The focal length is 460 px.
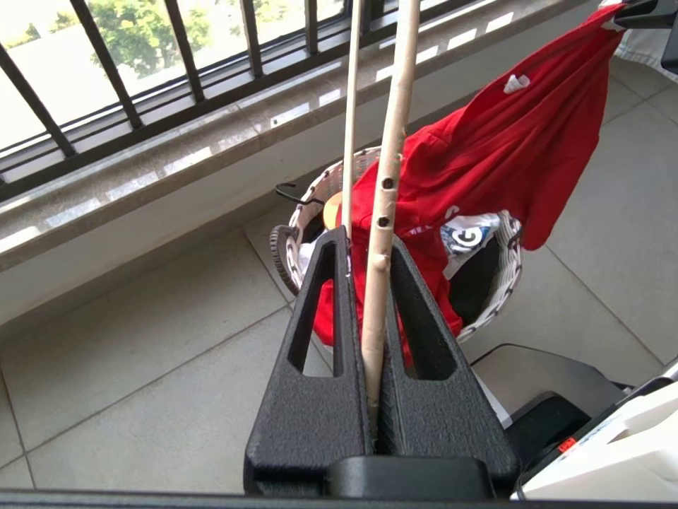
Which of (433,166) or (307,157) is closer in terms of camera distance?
(433,166)

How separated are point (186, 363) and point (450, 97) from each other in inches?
38.31

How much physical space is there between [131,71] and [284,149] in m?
0.361

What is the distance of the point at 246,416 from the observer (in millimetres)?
949

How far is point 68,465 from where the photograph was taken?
86.9 cm

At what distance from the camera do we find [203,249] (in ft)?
3.773

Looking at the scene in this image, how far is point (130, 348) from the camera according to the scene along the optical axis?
3.298 ft

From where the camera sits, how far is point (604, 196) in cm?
128.2

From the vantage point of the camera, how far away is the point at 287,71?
102.2 centimetres

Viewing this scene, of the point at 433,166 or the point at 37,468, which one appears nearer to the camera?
the point at 433,166

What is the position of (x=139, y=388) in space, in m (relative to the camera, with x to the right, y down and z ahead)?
(-0.432, 0.290, 0.961)

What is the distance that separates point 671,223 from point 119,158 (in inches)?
53.80

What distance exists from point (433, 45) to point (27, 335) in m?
1.186

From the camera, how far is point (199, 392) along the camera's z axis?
0.967 m

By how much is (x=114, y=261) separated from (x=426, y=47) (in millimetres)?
899

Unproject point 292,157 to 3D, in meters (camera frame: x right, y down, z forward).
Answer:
(-0.112, -0.230, 1.089)

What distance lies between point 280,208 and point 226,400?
1.679 feet

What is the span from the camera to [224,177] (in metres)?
1.004

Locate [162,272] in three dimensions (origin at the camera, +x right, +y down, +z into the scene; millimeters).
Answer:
(-438, 45, 1108)

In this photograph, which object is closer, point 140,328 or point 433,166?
point 433,166

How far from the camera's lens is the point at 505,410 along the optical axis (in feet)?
2.373
